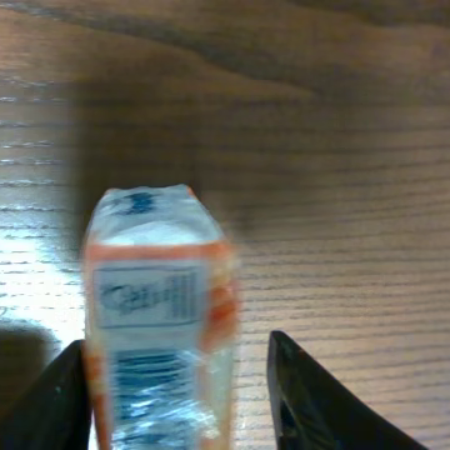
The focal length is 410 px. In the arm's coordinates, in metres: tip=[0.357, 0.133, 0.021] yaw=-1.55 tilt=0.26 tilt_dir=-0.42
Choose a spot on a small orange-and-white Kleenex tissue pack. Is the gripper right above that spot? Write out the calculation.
Small orange-and-white Kleenex tissue pack: pixel (161, 286)
Spot straight below the gripper: (169, 371)
Offset right in the picture ≈ -0.003 m
Offset up in the picture ≈ 0.028 m
Picture right, in the arm's axes = (cos(yaw), sin(yaw)) = (cos(-1.55), sin(-1.55)) = (0.021, -1.000)
Picture up, in the arm's axes = (-sin(yaw), cos(yaw)) = (1.000, 0.021)
Move = offset right × picture right + offset up × picture up = -0.003 × (0.021, -1.000) + 0.028 × (1.000, 0.021) = (0.028, 0.004) m
Target = tip + move = (0.357, 0.133) + (0.028, 0.004) = (0.385, 0.137) m
Length of the move = √(0.028² + 0.004²) = 0.028 m
Lined up (within 0.02 m)? 0.028 ≥ 0.02, so no
